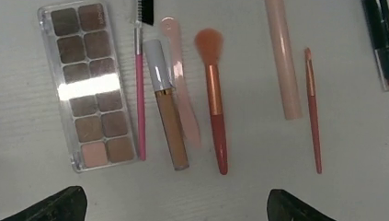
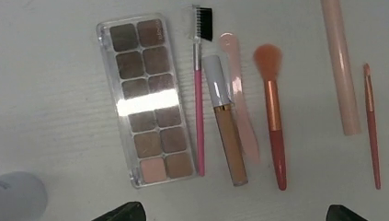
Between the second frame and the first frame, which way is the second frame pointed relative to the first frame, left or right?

left

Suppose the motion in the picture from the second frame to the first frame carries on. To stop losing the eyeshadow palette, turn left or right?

left

